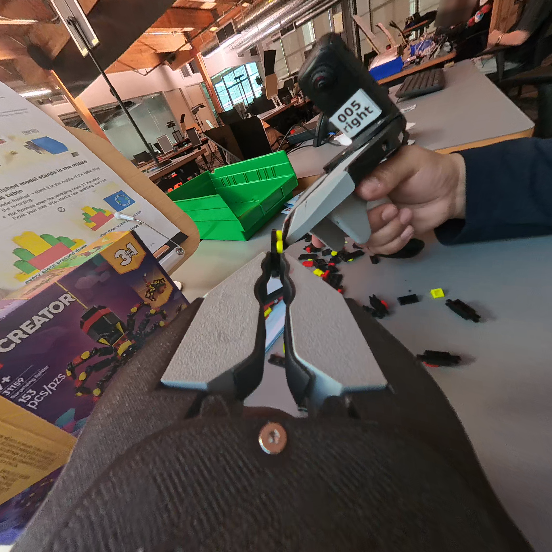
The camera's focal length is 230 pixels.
nearest to cam (the surface at (509, 329)|the surface at (497, 35)): The surface at (509, 329).
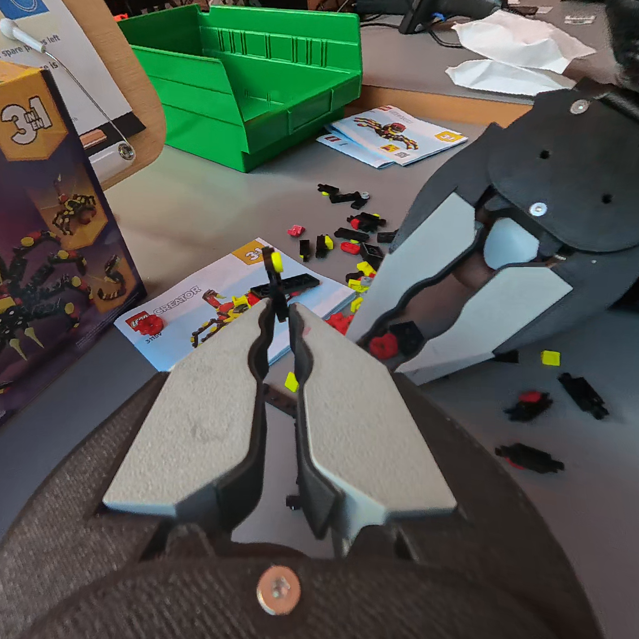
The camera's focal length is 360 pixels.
nearest to cam (the table at (598, 513)|the black round plate at (276, 280)): The black round plate.
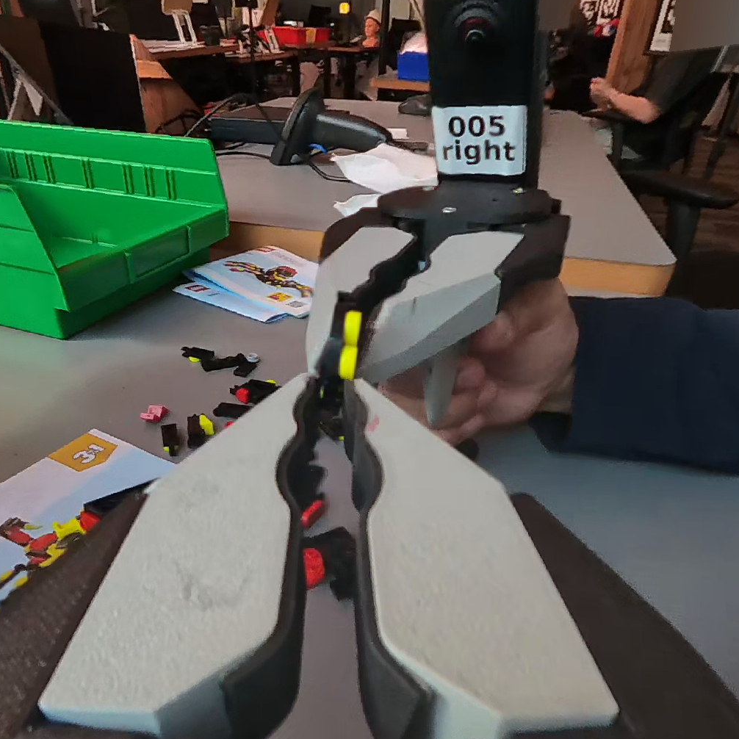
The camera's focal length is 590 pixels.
nearest to cam (the small lego assembly at (346, 342)|the grey table at (25, 396)): The small lego assembly.
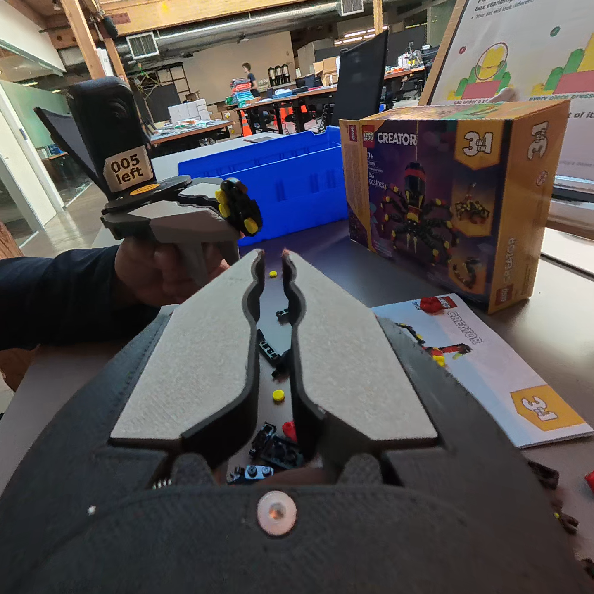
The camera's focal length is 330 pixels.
nearest to cam (the surface at (191, 426)|the black-and-yellow assembly at (239, 207)): The surface at (191, 426).
